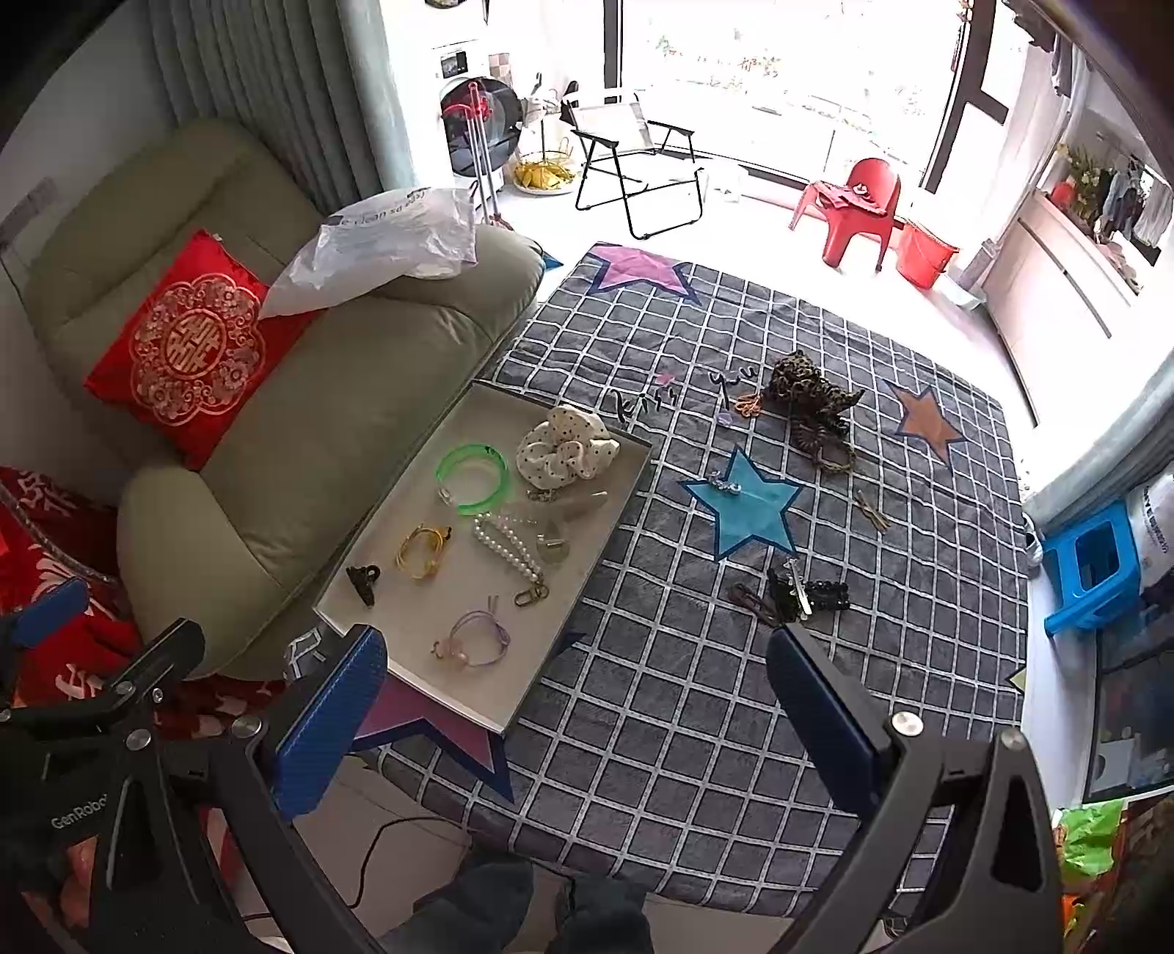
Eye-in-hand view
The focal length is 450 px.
Which side of the dotted scrunchie at (565, 448), left or right in the image, would need padding to protect it from a sideways knock against the leopard scrunchie at (811, 388)?
[a] right
[b] left
Answer:
a
The dotted scrunchie at (565, 448) is not as close as the leopard scrunchie at (811, 388) to which side edge of the photo, left or right?
[a] left
[b] right
Answer:
b
